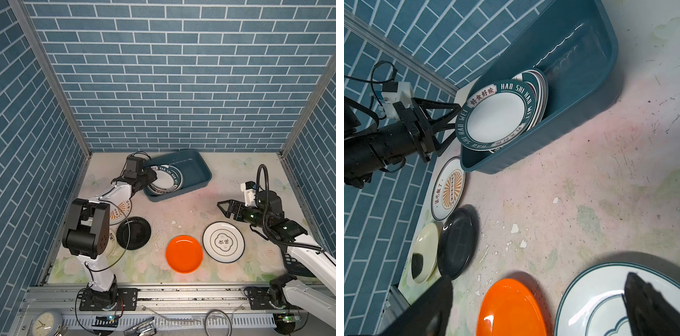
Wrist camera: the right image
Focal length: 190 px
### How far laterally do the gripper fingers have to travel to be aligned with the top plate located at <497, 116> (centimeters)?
Left 7.8 centimeters

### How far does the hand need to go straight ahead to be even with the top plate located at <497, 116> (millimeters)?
369 millimeters

